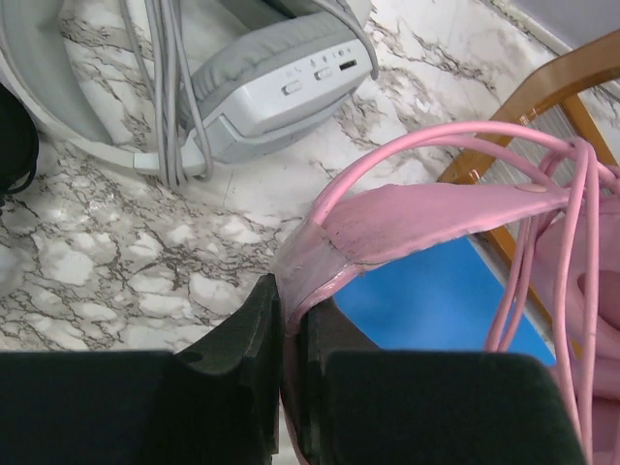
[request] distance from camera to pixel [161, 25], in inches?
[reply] 7.7 inches
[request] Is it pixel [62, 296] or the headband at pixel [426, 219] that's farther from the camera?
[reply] pixel [62, 296]
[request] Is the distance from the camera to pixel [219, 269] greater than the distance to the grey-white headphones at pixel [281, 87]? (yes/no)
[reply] yes
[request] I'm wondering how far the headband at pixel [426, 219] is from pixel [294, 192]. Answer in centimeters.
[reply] 18.0 centimeters
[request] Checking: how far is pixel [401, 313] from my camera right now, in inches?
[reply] 12.7 inches
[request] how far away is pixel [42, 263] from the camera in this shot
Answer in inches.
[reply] 9.1 inches
